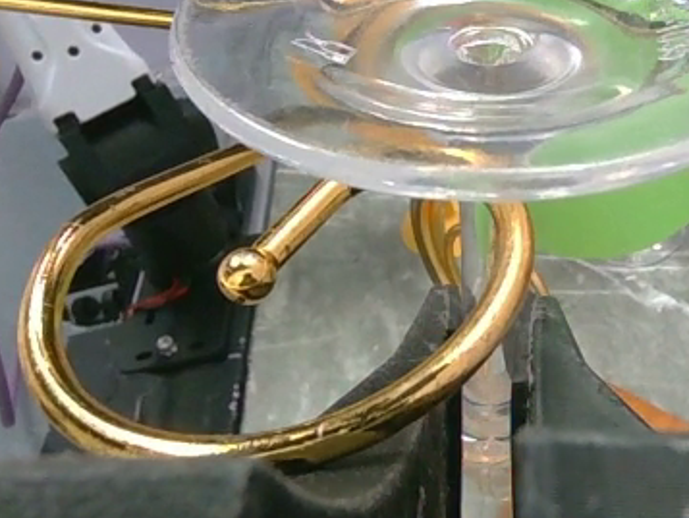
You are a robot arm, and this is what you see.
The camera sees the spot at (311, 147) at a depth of 89 mm.
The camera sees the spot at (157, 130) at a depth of 535 mm.
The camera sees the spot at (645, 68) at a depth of 96 mm.
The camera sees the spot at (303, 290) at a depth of 597 mm.
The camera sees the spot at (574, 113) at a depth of 95 mm.
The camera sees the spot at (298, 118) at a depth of 94 mm.
